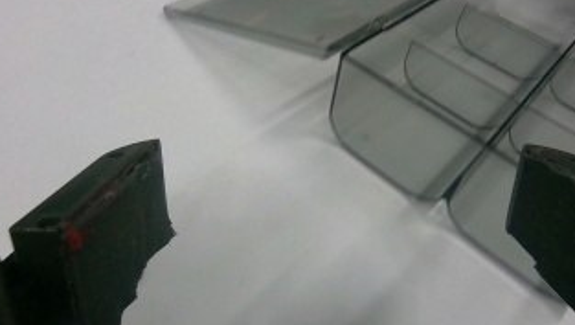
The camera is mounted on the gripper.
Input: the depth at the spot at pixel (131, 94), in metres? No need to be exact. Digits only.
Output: 0.19
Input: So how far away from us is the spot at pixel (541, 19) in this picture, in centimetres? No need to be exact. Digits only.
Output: 25
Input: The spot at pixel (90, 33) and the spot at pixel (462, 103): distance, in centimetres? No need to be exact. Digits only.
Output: 20
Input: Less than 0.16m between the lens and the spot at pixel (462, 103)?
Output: No
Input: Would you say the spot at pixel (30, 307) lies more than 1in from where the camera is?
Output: Yes
